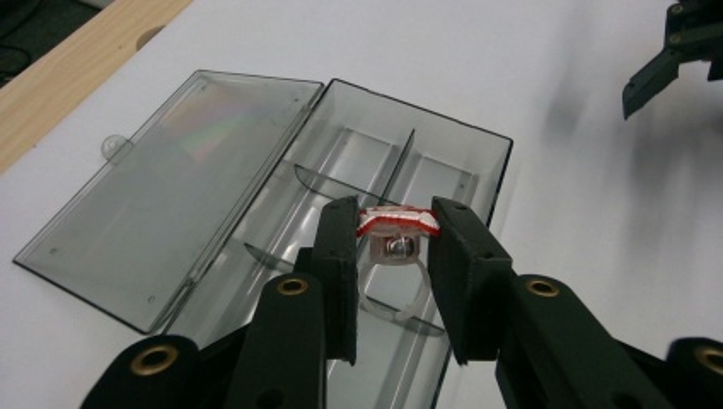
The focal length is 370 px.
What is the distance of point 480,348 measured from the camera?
79 mm

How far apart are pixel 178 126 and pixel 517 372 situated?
28.3cm

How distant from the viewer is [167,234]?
0.237m

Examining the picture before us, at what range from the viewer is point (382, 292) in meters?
0.226

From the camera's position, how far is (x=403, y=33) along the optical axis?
34.0 cm

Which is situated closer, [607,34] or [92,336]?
[92,336]

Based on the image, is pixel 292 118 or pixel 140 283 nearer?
pixel 140 283

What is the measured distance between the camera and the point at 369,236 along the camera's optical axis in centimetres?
9.6

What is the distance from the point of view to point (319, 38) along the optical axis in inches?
13.13

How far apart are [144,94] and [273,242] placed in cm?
17.3

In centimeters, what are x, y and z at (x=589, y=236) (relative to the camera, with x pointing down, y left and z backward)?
(2.1, -15.4, -24.9)

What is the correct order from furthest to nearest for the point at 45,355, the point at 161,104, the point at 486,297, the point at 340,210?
1. the point at 161,104
2. the point at 45,355
3. the point at 340,210
4. the point at 486,297

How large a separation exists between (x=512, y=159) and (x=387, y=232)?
0.216 m

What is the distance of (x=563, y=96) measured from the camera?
31.0cm

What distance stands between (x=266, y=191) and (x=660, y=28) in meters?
0.405

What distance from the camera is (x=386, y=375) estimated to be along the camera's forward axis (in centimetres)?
20.4

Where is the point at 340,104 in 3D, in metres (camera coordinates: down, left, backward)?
(-0.072, 0.015, -0.266)
